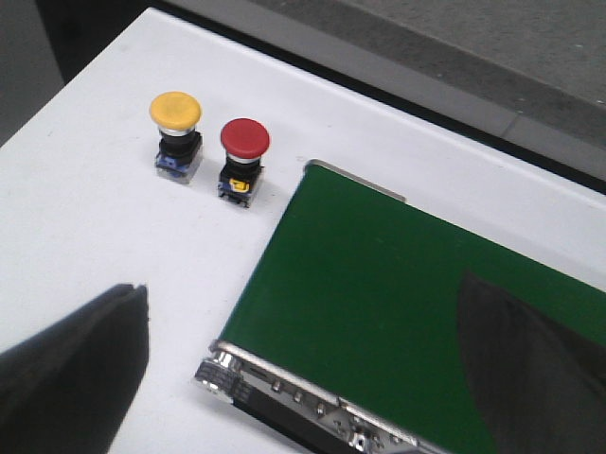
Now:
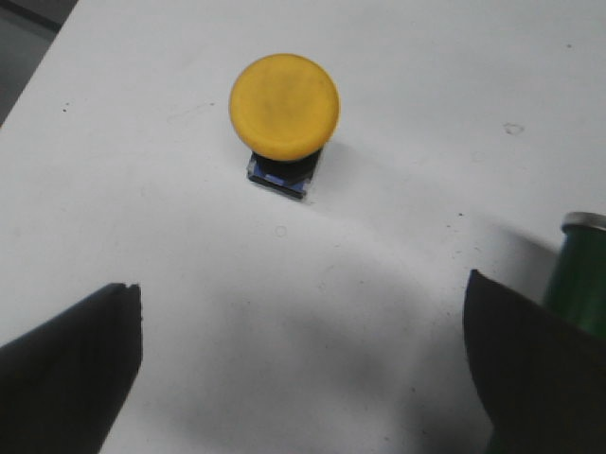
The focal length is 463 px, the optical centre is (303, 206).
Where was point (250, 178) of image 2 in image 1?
[156, 167]
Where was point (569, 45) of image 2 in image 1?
[329, 125]
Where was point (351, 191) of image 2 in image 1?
[214, 181]
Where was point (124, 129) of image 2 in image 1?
[84, 146]
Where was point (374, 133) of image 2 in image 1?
hidden
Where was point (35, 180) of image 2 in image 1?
[25, 167]
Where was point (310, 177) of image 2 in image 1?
[189, 163]
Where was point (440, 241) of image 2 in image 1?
[261, 205]
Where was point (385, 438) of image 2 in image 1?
[226, 300]
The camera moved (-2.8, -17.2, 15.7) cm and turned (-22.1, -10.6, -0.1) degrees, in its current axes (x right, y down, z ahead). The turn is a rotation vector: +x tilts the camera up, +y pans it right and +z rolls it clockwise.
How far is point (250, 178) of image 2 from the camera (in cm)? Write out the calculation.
Match in image 1: (156, 167)
Lens distortion: small
Without the rotation = (156, 167) rotated by (22.1, 10.6, 0.1) degrees = (236, -24)
Disparity in y = -24 − 178 = -202 px
Pixels from centre = -24 − 206 = -230 px
Depth = (focal length × move down − pixels from centre × move ahead) ÷ disparity = (463 × (-17.2) − (-230) × 15.7) ÷ (-202) = (-7963.6 − (-3611)) ÷ (-202) = -4352.6 ÷ (-202) = 21.5 cm
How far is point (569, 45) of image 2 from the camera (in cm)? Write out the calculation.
Match in image 1: (329, 125)
Lens distortion: small
Without the rotation = (329, 125) rotated by (22.1, 10.6, 0.1) degrees = (430, -90)
Disparity in x = 430 − 569 = -139 px
Pixels from centre = 430 − 303 = 127 px
Depth = (focal length × move right − pixels from centre × move ahead) ÷ disparity = (463 × (-2.8) − 127 × 15.7) ÷ (-139) = (-1296.4 − 1993.9) ÷ (-139) = -3290.3 ÷ (-139) = 23.7 cm
